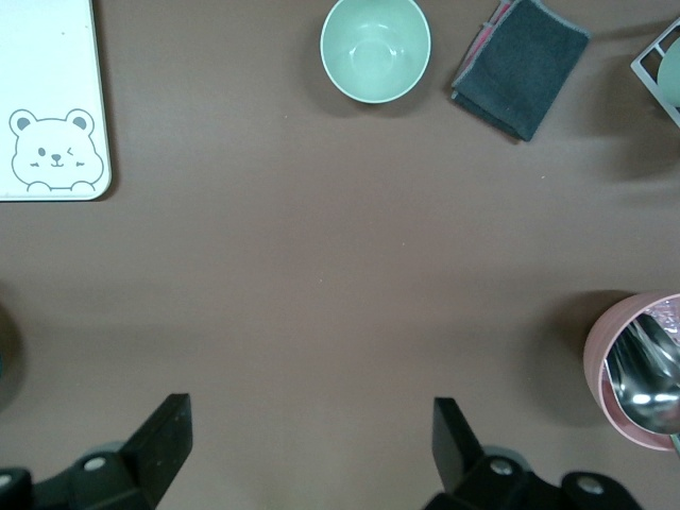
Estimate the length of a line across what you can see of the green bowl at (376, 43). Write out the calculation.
Actual span ≈ 11.9 cm
Edges: (321, 51), (429, 51)
Span in the image = 429 − 321 = 108 px
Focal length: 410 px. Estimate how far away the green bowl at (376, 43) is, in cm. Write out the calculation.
Depth = focal length × actual span ÷ span in the image = 410 × 11.9 ÷ 108 = 45.2 cm
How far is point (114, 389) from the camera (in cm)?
57.4
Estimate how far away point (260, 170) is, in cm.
51.8
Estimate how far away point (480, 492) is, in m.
0.10
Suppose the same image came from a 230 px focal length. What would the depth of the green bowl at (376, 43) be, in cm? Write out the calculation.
Depth = focal length × actual span ÷ span in the image = 230 × 11.9 ÷ 108 = 25.3 cm
